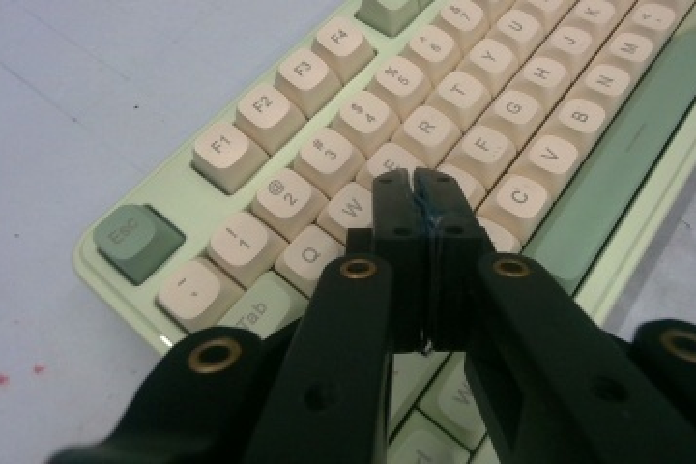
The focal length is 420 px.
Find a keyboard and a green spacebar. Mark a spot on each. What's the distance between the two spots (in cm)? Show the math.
Keyboard: at (557, 99), depth ≈ 14.7 cm
Green spacebar: at (569, 238), depth ≈ 12.1 cm
Gap across the image ≈ 4.9 cm
Depth gap = 14.7 - 12.1 = 2.6 cm
Distance = sqrt(gap across the image^2 + depth gap^2) = sqrt(4.9^2 + 2.6^2) = 5.5 cm
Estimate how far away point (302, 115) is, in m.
0.144
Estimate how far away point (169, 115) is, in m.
0.189
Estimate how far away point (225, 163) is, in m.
0.129
